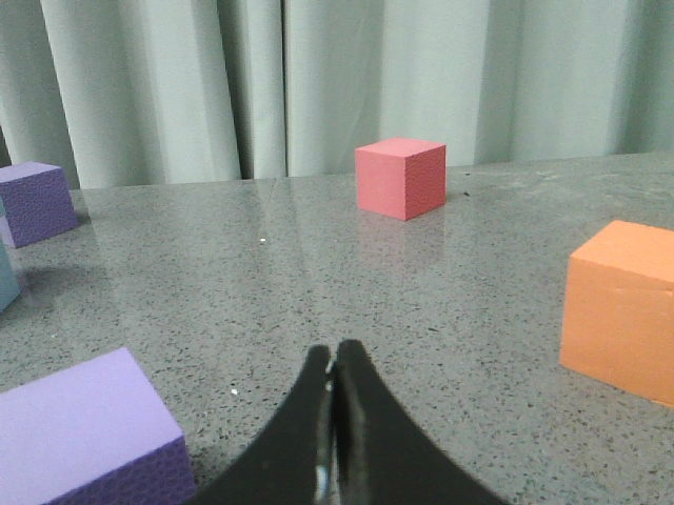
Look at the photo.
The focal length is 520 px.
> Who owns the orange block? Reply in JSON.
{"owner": null, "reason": "can't tell from the photo"}
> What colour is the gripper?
The gripper is black.
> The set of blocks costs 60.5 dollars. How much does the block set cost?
60.5 dollars
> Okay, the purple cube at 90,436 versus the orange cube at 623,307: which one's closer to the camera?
The purple cube
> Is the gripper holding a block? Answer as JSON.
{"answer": "no"}
